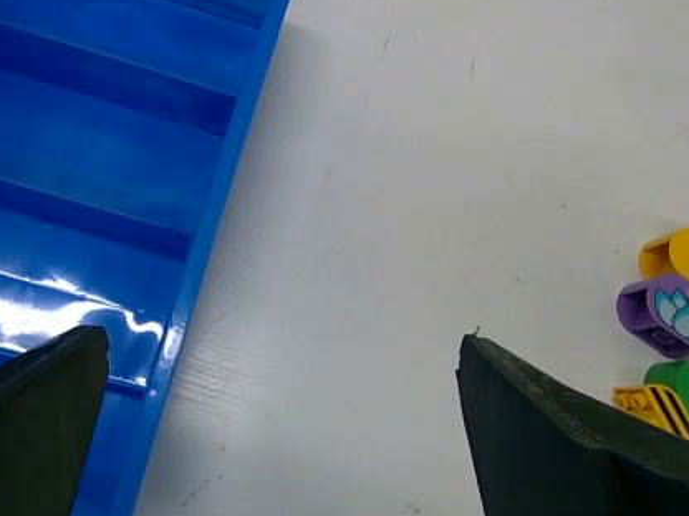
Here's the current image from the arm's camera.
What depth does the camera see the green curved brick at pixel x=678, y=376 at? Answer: Approximately 39.6 centimeters
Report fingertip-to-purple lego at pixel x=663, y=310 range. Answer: Approximately 34.2 centimeters
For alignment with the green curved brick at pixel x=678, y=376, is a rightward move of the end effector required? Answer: Yes
